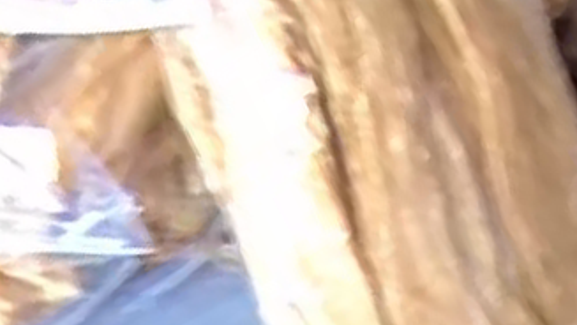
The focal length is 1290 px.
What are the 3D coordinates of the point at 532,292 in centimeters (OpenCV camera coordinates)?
(20.0, 10.7, 104.8)

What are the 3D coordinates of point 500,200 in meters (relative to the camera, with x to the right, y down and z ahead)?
(0.171, 0.031, 1.033)

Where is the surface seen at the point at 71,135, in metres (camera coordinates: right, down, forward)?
(-0.168, -0.021, 1.018)

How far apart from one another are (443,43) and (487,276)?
7.50 inches

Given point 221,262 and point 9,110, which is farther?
point 221,262

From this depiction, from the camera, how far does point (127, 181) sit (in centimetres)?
107.0

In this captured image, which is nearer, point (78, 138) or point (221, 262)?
point (78, 138)

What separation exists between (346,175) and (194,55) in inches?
6.00

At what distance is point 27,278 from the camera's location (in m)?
1.03

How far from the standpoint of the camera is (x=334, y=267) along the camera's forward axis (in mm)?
980

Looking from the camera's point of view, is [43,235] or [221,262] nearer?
[43,235]

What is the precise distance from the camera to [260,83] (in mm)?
1006

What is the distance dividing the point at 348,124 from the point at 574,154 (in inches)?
8.65

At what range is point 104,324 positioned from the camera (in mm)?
1099

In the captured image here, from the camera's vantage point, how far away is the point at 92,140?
3.393 feet

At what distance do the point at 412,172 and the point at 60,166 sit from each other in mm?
270

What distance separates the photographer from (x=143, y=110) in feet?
3.55

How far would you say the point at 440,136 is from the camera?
1010mm

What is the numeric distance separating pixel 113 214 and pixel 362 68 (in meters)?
0.24

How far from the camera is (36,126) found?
1001 mm

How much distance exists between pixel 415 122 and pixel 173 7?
0.21m
